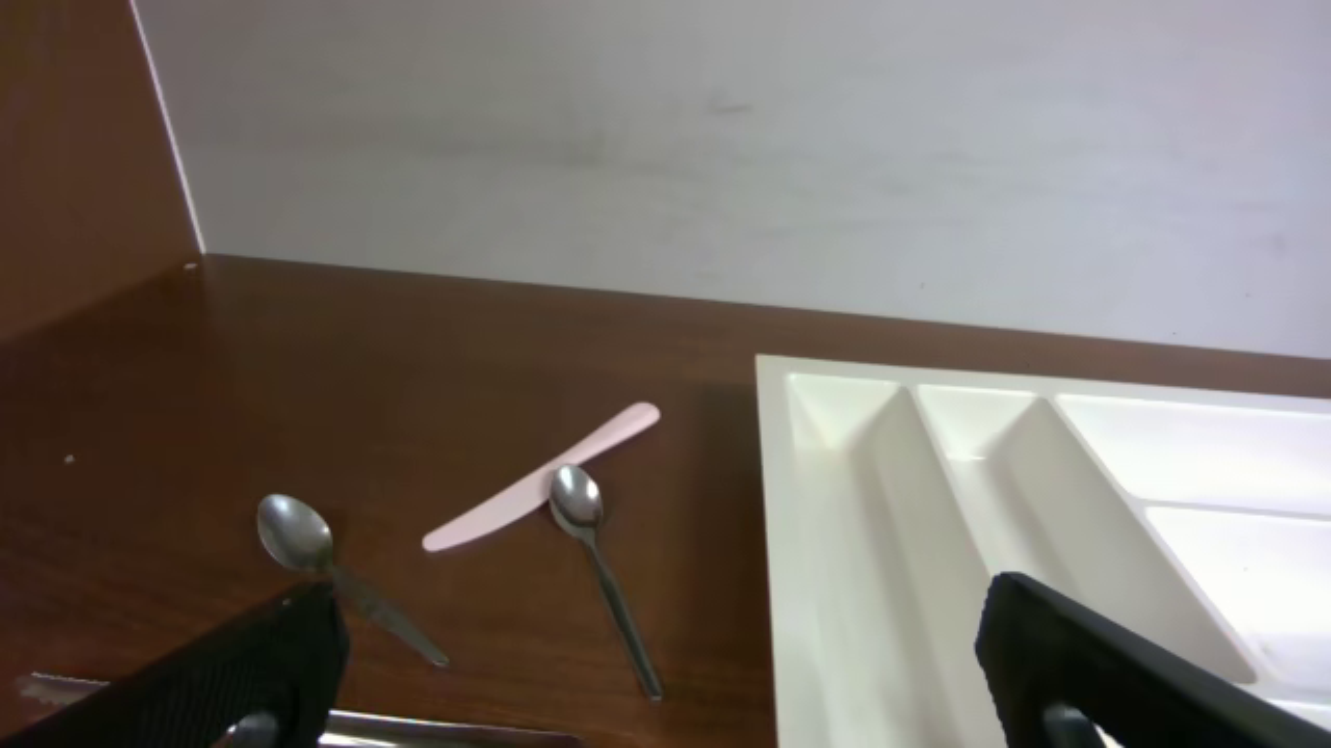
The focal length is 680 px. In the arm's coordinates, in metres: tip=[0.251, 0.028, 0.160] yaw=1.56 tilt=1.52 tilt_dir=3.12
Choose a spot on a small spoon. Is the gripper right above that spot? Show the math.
Small spoon: pixel (325, 564)
Going straight down, the gripper lands: below the picture
Gap right in the picture: about -0.155 m
Gap up in the picture: about 0.171 m
Picture right, in the arm's axes = (cos(yaw), sin(yaw)) = (cos(1.56), sin(1.56)) = (0.011, 1.000)
Picture up, in the arm's axes = (-sin(yaw), cos(yaw)) = (-1.000, 0.011)
Move = gap right * picture right + gap up * picture up = -0.155 * (0.011, 1.000) + 0.171 * (-1.000, 0.011) = (-0.173, -0.153) m
Target = tip + move = (0.251, 0.028) + (-0.173, -0.153) = (0.078, -0.125) m
Length of the move = sqrt((-0.173)^2 + (-0.153)^2) = 0.231 m
Lined up (within 0.02 m)? 0.231 >= 0.02, so no
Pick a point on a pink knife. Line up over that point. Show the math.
Pink knife: pixel (537, 483)
Going straight down, the gripper lands: below the picture
Gap right in the picture: about -0.064 m
Gap up in the picture: about 0.236 m
Picture right, in the arm's axes = (cos(yaw), sin(yaw)) = (cos(1.56), sin(1.56)) = (0.011, 1.000)
Picture up, in the arm's axes = (-sin(yaw), cos(yaw)) = (-1.000, 0.011)
Move = gap right * picture right + gap up * picture up = -0.064 * (0.011, 1.000) + 0.236 * (-1.000, 0.011) = (-0.237, -0.061) m
Target = tip + move = (0.251, 0.028) + (-0.237, -0.061) = (0.014, -0.033) m
Length of the move = sqrt((-0.237)^2 + (-0.061)^2) = 0.245 m
Lined up before moving (within 0.02 m)? 0.245 >= 0.02, so no
